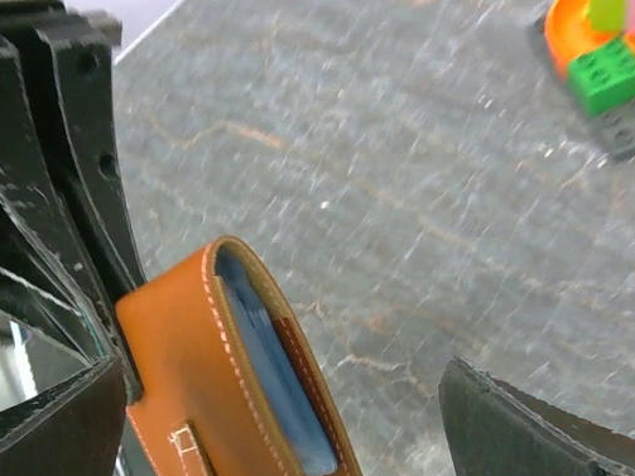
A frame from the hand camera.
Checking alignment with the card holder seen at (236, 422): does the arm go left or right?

left

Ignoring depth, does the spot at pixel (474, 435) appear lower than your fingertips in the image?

yes

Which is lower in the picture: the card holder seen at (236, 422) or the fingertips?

the card holder seen at (236, 422)

